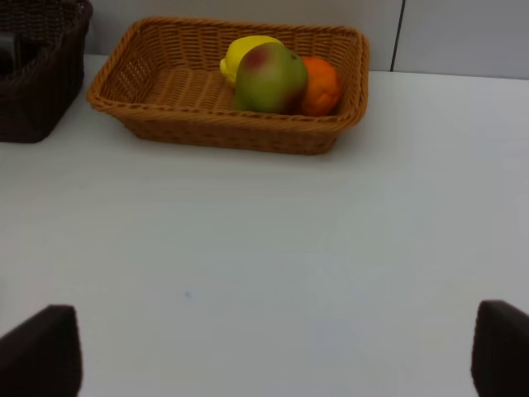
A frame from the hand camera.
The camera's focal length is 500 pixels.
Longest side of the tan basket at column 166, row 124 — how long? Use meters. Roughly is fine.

Around 0.30 meters

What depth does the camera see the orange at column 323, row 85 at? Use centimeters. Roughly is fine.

Around 56 centimeters

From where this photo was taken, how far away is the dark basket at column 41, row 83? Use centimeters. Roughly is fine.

Around 56 centimeters

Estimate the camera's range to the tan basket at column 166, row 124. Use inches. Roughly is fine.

Around 22 inches

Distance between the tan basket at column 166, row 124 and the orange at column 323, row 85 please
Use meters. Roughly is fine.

Around 0.18 meters

